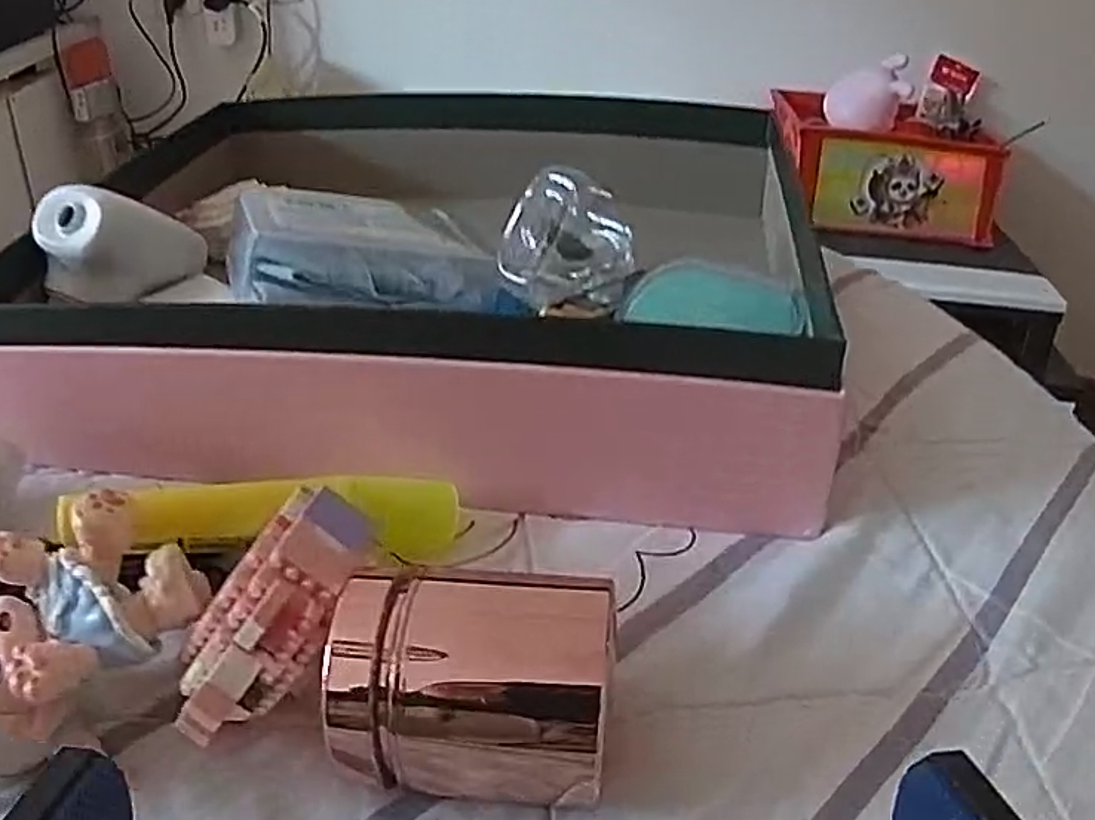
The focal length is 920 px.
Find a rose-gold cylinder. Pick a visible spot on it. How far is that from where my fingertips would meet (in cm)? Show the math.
Where the fingertips would meet: pixel (513, 753), depth: about 12.9 cm
Rose-gold cylinder: pixel (460, 679), depth: about 15.9 cm
Forward = object depth - fingertip depth = 15.9 - 12.9 = 3.0 cm
Right of the fingertips: about -0.9 cm
Down from the fingertips: about -0.5 cm
Distance = sqrt(forward^2 + right^2 + down^2) = sqrt(3.0^2 + (-0.9)^2 + (-0.5)^2) = 3.2 cm
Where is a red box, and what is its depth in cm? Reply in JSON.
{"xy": [922, 184], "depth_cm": 115.7}
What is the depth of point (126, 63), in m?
1.305
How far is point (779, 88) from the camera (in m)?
1.293
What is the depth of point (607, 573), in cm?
23.3
